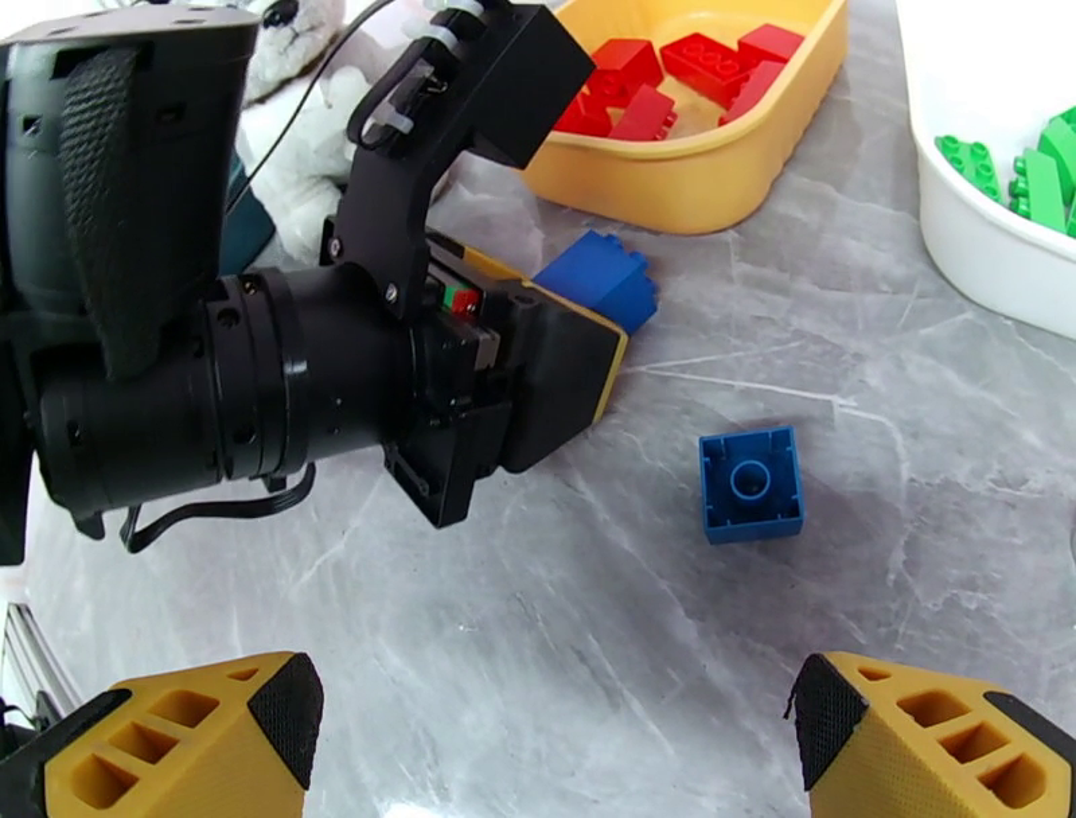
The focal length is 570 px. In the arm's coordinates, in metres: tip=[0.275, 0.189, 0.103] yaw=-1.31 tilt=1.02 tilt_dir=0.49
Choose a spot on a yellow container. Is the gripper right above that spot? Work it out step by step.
Yellow container: at (693, 183)
Spot straight below the gripper: (661, 691)
Gap right in the picture ≈ 0.038 m
Gap up in the picture ≈ 0.176 m
Picture right, in the arm's axes = (cos(yaw), sin(yaw)) = (cos(-1.31), sin(-1.31)) = (0.258, -0.966)
Picture up, in the arm's axes = (-sin(yaw), cos(yaw)) = (0.966, 0.258)
Move = gap right · picture right + gap up · picture up = 0.038 · (0.258, -0.966) + 0.176 · (0.966, 0.258) = (0.180, 0.009) m
Target = tip + move = (0.275, 0.189) + (0.180, 0.009) = (0.455, 0.198) m
Distance to move = √(0.180² + 0.009²) = 0.180 m
Lined up (within 0.02 m)? 0.180 ≥ 0.02, so no
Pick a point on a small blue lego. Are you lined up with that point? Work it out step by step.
Small blue lego: at (752, 493)
Spot straight below the gripper: (661, 691)
Gap right in the picture ≈ 0.037 m
Gap up in the picture ≈ 0.060 m
Picture right, in the arm's axes = (cos(yaw), sin(yaw)) = (cos(-1.31), sin(-1.31)) = (0.258, -0.966)
Picture up, in the arm's axes = (-sin(yaw), cos(yaw)) = (0.966, 0.258)
Move = gap right · picture right + gap up · picture up = 0.037 · (0.258, -0.966) + 0.060 · (0.966, 0.258) = (0.068, -0.020) m
Target = tip + move = (0.275, 0.189) + (0.068, -0.020) = (0.343, 0.169) m
Distance to move = √(0.068² + (-0.020)²) = 0.071 m
Lined up (within 0.02 m)? 0.071 ≥ 0.02, so no
